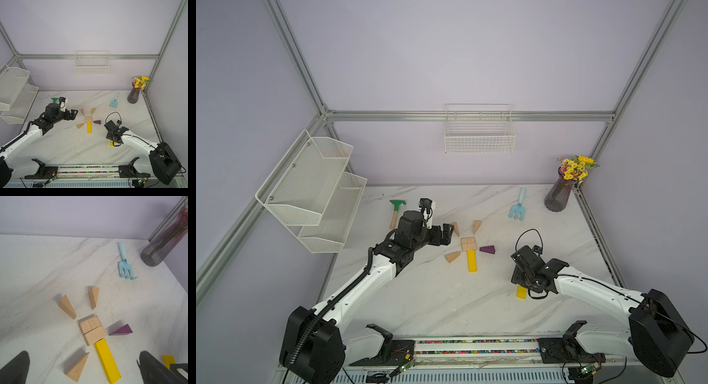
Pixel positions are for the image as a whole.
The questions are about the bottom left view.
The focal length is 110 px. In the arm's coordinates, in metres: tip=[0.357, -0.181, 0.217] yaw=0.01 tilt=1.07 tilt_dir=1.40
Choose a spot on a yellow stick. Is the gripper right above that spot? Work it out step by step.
Yellow stick: at (107, 361)
Where the gripper would land: (58, 366)
Error right in the picture ≈ 0.118 m
Error up in the picture ≈ 0.011 m
Picture right, in the arm's axes = (cos(yaw), sin(yaw)) = (cos(0.01), sin(0.01)) = (1.000, 0.010)
Picture up, in the arm's axes = (-sin(yaw), cos(yaw)) = (-0.010, 1.000)
Move = error right × picture right + error up × picture up = 0.118 × (1.000, 0.010) + 0.011 × (-0.010, 1.000) = (0.118, 0.012) m
Target = tip + move = (0.357, -0.181) + (0.118, 0.012) = (0.475, -0.169) m
Length of the move = √(0.118² + 0.012²) = 0.119 m
Lined up (within 0.02 m)? 0.119 ≥ 0.02, so no
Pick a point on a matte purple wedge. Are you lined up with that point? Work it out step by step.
Matte purple wedge: at (121, 330)
Where the gripper would land: (58, 366)
Error right in the picture ≈ 0.162 m
Error up in the picture ≈ 0.081 m
Picture right, in the arm's axes = (cos(yaw), sin(yaw)) = (cos(0.01), sin(0.01)) = (1.000, 0.010)
Picture up, in the arm's axes = (-sin(yaw), cos(yaw)) = (-0.010, 1.000)
Move = error right × picture right + error up × picture up = 0.162 × (1.000, 0.010) + 0.081 × (-0.010, 1.000) = (0.161, 0.083) m
Target = tip + move = (0.357, -0.181) + (0.161, 0.083) = (0.518, -0.098) m
Length of the move = √(0.161² + 0.083²) = 0.181 m
Lined up (within 0.02 m)? 0.181 ≥ 0.02, so no
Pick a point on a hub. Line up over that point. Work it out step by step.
Hub: at (92, 332)
Where the gripper would land: (58, 366)
Error right in the picture ≈ 0.080 m
Error up in the picture ≈ 0.074 m
Picture right, in the arm's axes = (cos(yaw), sin(yaw)) = (cos(0.01), sin(0.01)) = (1.000, 0.010)
Picture up, in the arm's axes = (-sin(yaw), cos(yaw)) = (-0.010, 1.000)
Move = error right × picture right + error up × picture up = 0.080 × (1.000, 0.010) + 0.074 × (-0.010, 1.000) = (0.079, 0.075) m
Target = tip + move = (0.357, -0.181) + (0.079, 0.075) = (0.436, -0.106) m
Length of the move = √(0.079² + 0.075²) = 0.109 m
Lined up before the move (within 0.02 m)? 0.109 ≥ 0.02, so no
